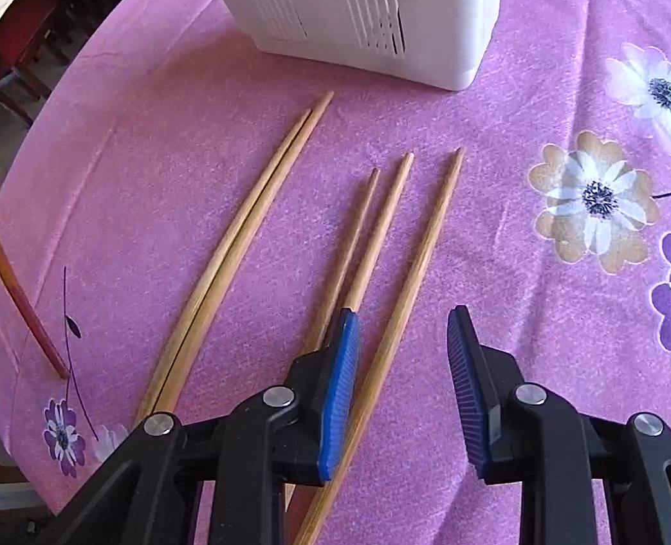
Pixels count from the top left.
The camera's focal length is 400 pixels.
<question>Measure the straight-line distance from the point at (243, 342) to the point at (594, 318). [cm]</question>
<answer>14.4 centimetres</answer>
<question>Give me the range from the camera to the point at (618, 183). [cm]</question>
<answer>13.7 centimetres</answer>
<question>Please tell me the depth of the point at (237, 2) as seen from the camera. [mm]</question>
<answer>164 millimetres</answer>
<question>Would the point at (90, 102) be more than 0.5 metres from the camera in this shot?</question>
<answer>no</answer>
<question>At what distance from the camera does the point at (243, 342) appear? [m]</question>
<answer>0.167 metres</answer>
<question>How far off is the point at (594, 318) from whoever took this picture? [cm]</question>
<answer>12.9 centimetres</answer>
